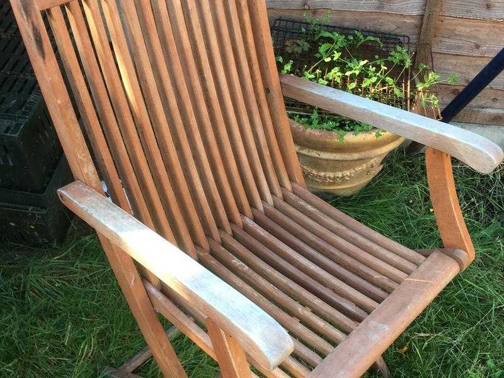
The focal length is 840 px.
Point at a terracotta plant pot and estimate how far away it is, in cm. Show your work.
Pixel: (340, 157)
Edge pixels: (298, 157), (402, 142)
Size in pixels = sqrt((402 - 298)**2 + (157 - 142)**2) = 105 px
True size ~ 24.9 cm
Distance = focal length * true size / size in pixels = 840 * 24.9 / 105 = 199.2 cm
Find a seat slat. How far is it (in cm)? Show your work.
Pixel: (275, 294)
Edge pixels: (210, 247), (341, 341)
Size in pixels = sqrt((341 - 210)**2 + (341 - 247)**2) = 161 px
True size ~ 29.6 cm
Distance = focal length * true size / size in pixels = 840 * 29.6 / 161 = 154.4 cm
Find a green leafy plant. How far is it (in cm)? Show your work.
Pixel: (357, 74)
Edge pixels: (278, 55), (436, 97)
Size in pixels = sqrt((436 - 278)**2 + (97 - 55)**2) = 163 px
True size ~ 40.3 cm
Distance = focal length * true size / size in pixels = 840 * 40.3 / 163 = 207.7 cm
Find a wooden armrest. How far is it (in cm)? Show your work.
Pixel: (183, 275)
Edge pixels: (65, 186), (286, 355)
Size in pixels = sqrt((286 - 65)**2 + (355 - 186)**2) = 278 px
True size ~ 42.9 cm
Distance = focal length * true size / size in pixels = 840 * 42.9 / 278 = 129.6 cm
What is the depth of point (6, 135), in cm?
170.6
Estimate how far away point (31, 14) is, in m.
1.32
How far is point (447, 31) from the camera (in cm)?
217.2
